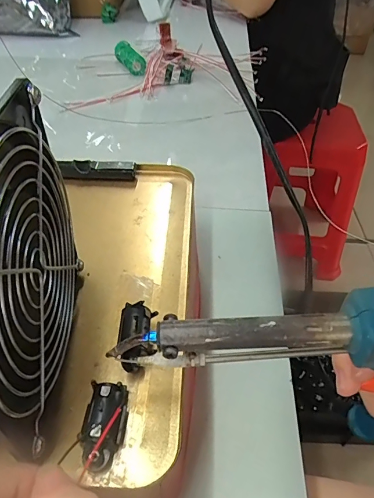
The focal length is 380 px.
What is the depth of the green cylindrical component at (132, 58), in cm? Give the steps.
Endpoints: (116, 44), (144, 73)
Real size ≈ 6.9 cm
Apparent size = √((144 − 116)² + (73 − 44)²) = 40 px
Depth = focal length × real size / apparent size = 380 × 6.9 / 40 = 65.5 cm
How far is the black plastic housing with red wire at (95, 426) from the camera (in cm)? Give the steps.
Endpoints: (120, 381), (79, 481)
Real size ≈ 4.8 cm
Apparent size = √((120 − 79)² + (481 − 381)²) = 108 px
Depth = focal length × real size / apparent size = 380 × 4.8 / 108 = 16.9 cm
